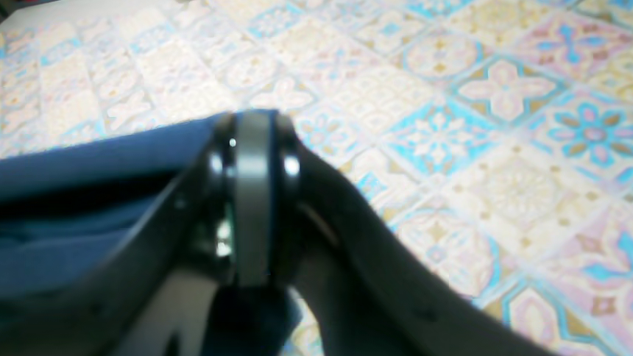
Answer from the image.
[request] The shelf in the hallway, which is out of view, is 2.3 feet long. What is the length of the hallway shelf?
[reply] 2.3 feet
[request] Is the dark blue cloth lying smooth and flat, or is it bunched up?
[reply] The dark blue cloth is bunched up in folds.
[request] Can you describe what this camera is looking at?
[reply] A surface with a colourful pattern of floral tiles in pale blue, pink and yellow fills most of the view. A dark blue cloth lies on the left, and a blurry black shape, probably part of the gripper, is close to the camera at the bottom.
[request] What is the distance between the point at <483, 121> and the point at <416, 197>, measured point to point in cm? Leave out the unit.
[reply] 10.5
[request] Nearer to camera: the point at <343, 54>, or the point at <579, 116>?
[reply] point at <579, 116>
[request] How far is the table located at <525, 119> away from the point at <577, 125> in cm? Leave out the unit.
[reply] 3.8
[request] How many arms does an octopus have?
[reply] An octopus has eight arms.
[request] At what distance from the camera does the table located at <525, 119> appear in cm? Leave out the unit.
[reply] 39.4
